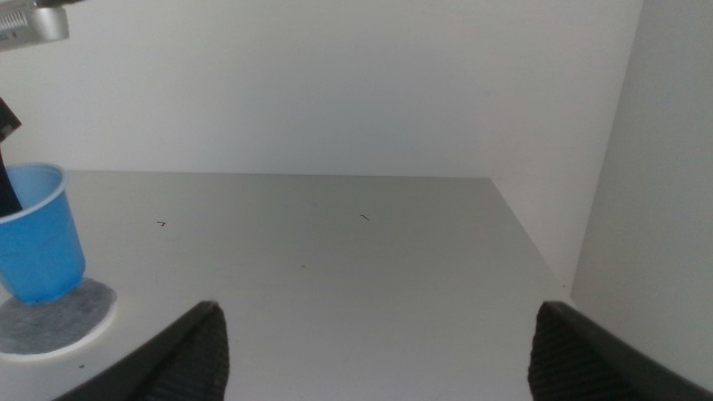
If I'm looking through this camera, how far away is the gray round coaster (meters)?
I'd estimate 0.37m.
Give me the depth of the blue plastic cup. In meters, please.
Somewhere near 0.35m.
